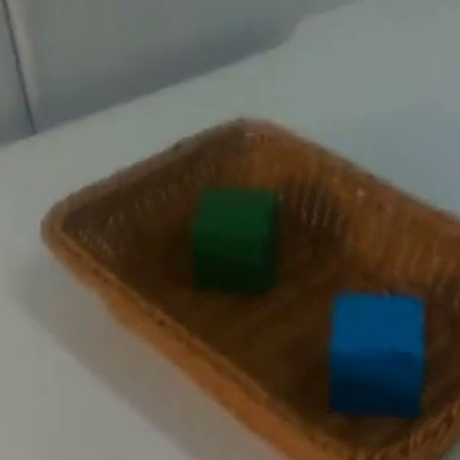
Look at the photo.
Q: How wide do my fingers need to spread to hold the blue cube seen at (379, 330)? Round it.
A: Approximately 2 inches.
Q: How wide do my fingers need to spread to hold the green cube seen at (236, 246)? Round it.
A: Approximately 2 inches.
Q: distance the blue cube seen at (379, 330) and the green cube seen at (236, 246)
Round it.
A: Around 5 inches, point to point.
